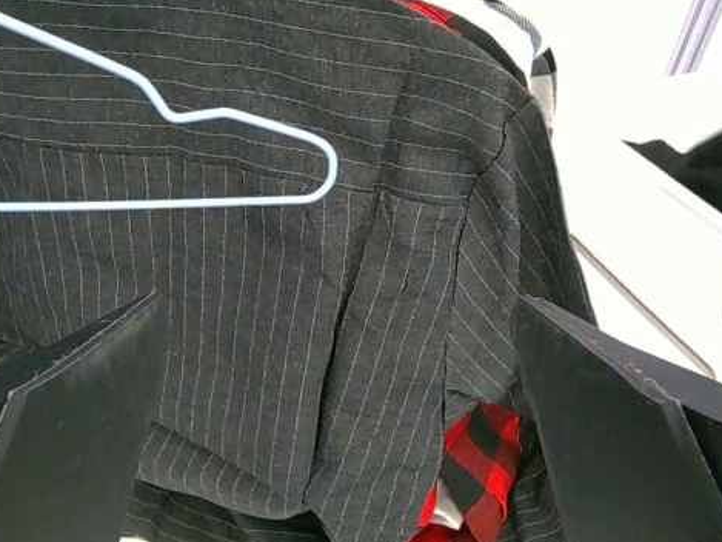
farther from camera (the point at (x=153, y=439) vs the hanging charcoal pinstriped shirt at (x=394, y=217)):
The point at (x=153, y=439)
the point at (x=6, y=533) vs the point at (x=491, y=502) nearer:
The point at (x=6, y=533)
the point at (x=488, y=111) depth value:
26.5 centimeters
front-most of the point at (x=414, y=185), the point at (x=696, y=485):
The point at (x=696, y=485)
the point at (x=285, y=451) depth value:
33.7 centimeters
